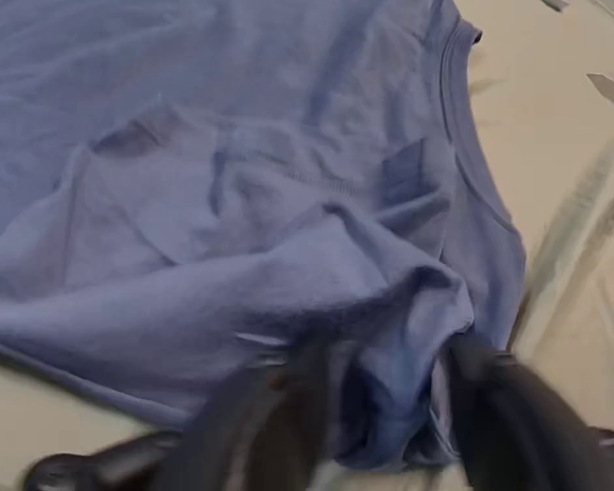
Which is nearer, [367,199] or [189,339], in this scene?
[189,339]

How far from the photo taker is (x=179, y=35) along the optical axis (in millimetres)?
206

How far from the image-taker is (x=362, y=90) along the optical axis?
0.192m

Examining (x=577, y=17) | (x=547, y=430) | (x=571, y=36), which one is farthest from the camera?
(x=577, y=17)

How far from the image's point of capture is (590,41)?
11.54 inches

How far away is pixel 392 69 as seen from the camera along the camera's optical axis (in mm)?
202

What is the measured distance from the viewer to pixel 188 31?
208mm

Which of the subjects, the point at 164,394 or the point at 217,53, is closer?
the point at 164,394

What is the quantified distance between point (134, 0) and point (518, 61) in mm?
326

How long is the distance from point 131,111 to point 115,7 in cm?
13.5

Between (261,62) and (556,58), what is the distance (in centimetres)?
28.0

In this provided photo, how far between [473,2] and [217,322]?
0.369 metres

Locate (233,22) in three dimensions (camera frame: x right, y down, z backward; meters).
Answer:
(-0.056, -0.144, -0.215)

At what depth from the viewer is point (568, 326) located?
0.154m

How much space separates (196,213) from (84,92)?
0.365ft

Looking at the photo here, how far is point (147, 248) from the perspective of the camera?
0.480 ft

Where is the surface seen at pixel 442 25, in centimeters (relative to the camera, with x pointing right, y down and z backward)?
(9.5, -16.1, -22.5)

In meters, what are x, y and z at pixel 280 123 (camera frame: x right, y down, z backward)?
(-0.015, -0.060, -0.179)

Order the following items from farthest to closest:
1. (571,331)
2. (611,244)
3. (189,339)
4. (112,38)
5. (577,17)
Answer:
(577,17) > (112,38) > (611,244) > (571,331) > (189,339)

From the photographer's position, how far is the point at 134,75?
0.627 ft

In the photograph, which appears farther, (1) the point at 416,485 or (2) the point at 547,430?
(1) the point at 416,485

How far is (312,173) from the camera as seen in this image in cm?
17.2

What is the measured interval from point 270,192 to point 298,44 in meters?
0.112
